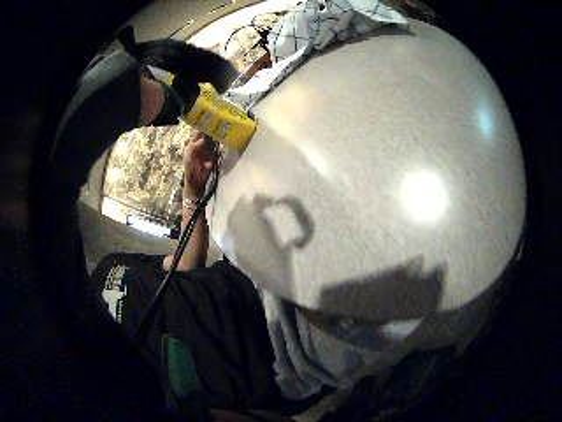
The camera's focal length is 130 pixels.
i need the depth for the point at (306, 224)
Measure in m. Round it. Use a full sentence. The point at (306, 224) is at a depth of 0.06 m.
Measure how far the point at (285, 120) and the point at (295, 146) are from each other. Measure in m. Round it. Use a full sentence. In the real scene, the point at (285, 120) and the point at (295, 146) are separated by 0.05 m, point to point.
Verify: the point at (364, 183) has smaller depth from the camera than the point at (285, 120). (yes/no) Yes
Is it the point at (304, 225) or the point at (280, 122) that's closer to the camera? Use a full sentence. Measured from the camera, the closer of the point at (304, 225) and the point at (280, 122) is the point at (304, 225).
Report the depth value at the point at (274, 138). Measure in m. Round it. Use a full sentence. The depth of the point at (274, 138) is 0.12 m.
